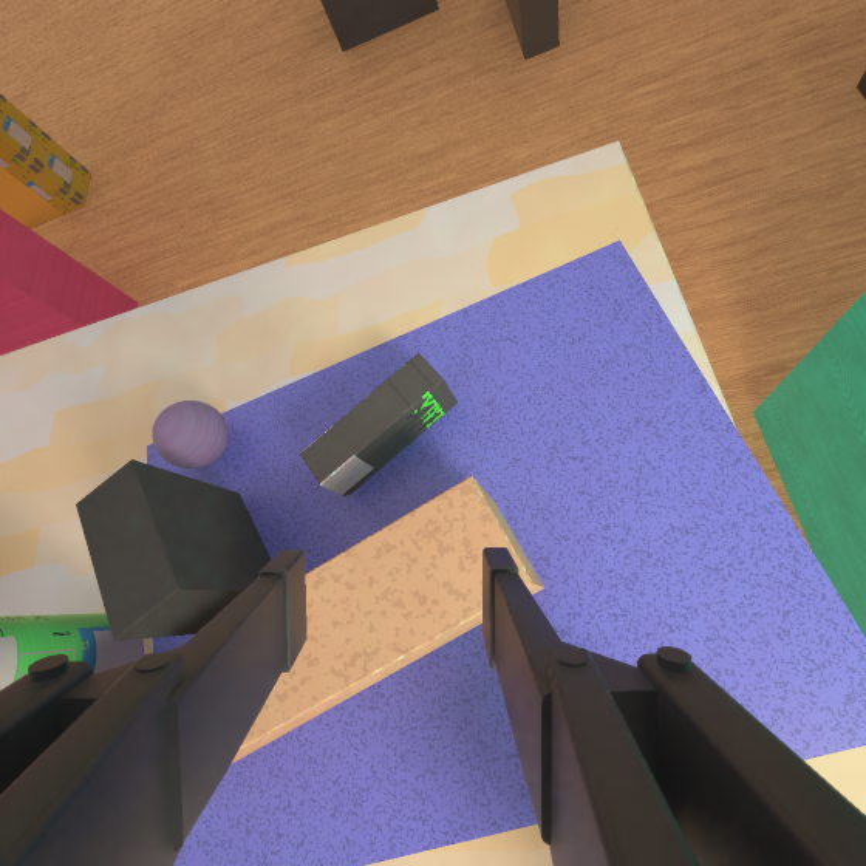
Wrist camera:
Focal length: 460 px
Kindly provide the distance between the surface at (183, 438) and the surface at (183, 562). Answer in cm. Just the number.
9
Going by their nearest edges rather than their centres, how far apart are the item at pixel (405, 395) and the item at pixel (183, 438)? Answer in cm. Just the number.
7
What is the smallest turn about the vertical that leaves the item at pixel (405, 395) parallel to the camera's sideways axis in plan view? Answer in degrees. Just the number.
37
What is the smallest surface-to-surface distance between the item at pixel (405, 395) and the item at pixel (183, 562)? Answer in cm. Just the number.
6
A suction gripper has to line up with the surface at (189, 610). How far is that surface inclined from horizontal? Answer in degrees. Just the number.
90
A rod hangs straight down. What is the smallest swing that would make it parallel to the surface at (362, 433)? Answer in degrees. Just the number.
89
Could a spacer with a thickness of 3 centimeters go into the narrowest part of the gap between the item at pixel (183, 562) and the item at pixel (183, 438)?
no
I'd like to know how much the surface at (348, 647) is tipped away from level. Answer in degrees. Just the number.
0
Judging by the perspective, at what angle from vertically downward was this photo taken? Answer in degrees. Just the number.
26
